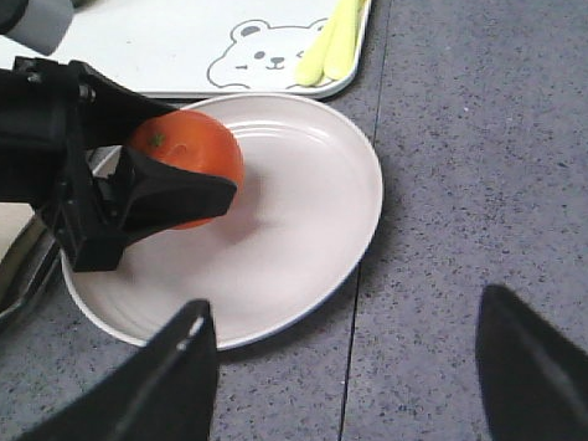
> how far till the fingertips are even with the plate @ <297, 229>
In inches, please. Answer in a sentence.
The plate @ <297, 229> is 9.7 inches ahead.
> How far do I need to slide sideways to line up with the plate @ <297, 229> (inches)? Answer in a sentence.
I'd say 1.3 inches left.
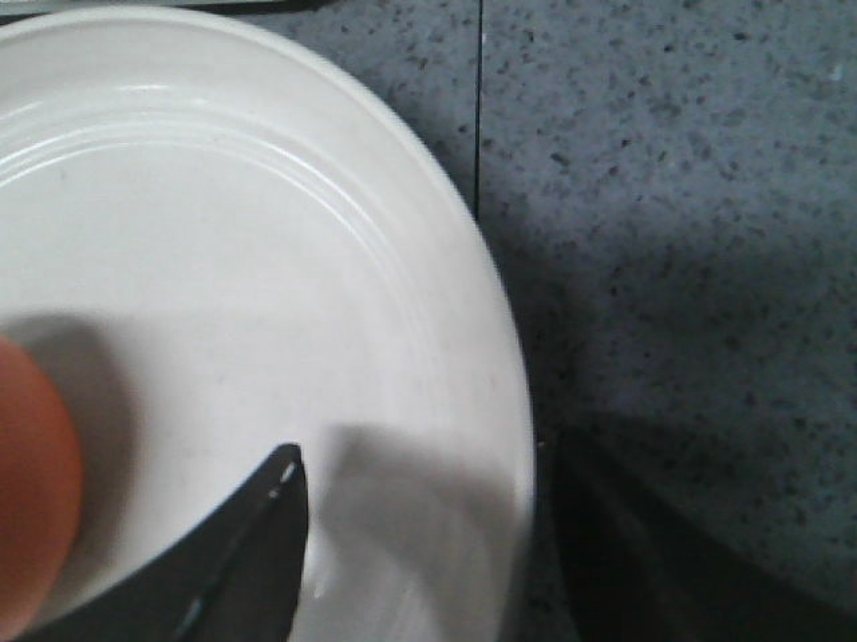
> how far till the fingertips are even with the plate @ <245, 268>
In inches, please. Answer in a sentence.
The plate @ <245, 268> is 1.9 inches ahead.
> How far do I need to slide sideways to line up with the plate @ <245, 268> (inches)? Answer in a sentence.
I'd say 1.8 inches left.
